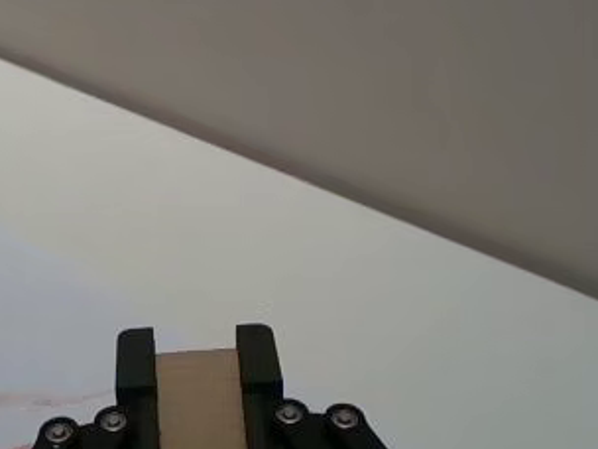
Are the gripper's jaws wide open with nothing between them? No, they have a tan block-like object between them.
Report the point-to-point distance between the spot at (x=0, y=343) and the tan wooden block stamp at (x=203, y=428). I need it in millimetres. 195 millimeters.
The spot at (x=522, y=264) — depth (millimetres)? 370 millimeters.
Is the separation between the spot at (x=54, y=367) and the camera under 800 millimeters? True or false? True.
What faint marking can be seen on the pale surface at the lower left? Faint pinkish streaks
What distance separates the tan wooden block stamp at (x=203, y=428) from the camera (millimetres)? 153 millimeters.
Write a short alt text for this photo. A black robot gripper holds a tan object in front of a pale surface, with a grey-brown area across the top right.
